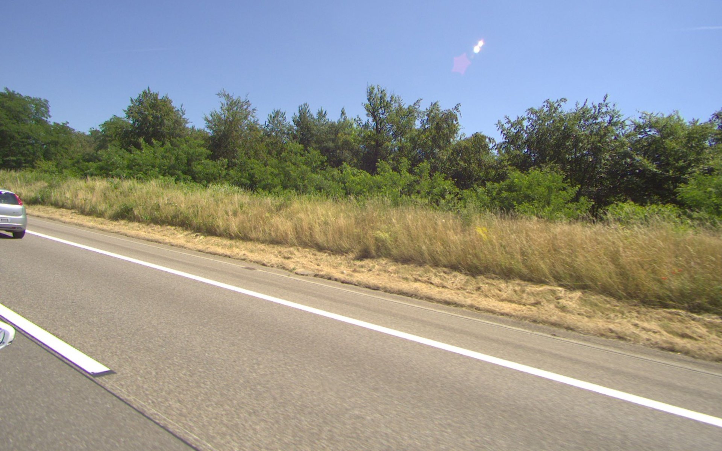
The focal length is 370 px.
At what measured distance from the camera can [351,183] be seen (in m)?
25.6

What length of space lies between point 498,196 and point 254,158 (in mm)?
25633

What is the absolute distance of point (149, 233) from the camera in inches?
725

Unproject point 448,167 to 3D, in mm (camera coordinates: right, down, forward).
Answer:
(8295, -6273, 35730)

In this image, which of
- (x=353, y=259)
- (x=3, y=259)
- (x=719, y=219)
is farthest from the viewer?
(x=719, y=219)

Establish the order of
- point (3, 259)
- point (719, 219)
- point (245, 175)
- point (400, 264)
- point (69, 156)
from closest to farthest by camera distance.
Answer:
point (3, 259), point (400, 264), point (719, 219), point (245, 175), point (69, 156)

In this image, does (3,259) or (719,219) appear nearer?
(3,259)

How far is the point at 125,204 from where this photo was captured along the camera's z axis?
21517 mm

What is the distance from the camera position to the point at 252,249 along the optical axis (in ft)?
49.1

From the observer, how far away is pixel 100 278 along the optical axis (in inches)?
289

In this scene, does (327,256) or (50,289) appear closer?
(50,289)

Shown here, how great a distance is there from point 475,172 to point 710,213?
16998 mm

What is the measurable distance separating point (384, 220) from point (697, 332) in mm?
9606

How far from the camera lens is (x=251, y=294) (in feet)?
26.9

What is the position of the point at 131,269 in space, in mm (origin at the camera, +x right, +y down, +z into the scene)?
(-5574, 782, 8950)

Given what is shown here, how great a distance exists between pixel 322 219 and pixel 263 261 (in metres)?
3.55

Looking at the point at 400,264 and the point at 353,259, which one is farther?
the point at 353,259

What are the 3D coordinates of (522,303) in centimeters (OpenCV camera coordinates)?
(416, 170, 964)

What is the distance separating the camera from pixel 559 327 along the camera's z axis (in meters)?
8.22

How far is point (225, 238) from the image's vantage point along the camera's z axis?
1712cm

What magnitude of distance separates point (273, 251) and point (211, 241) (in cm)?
392

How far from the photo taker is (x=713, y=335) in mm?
8002

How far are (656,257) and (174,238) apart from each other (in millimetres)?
18258
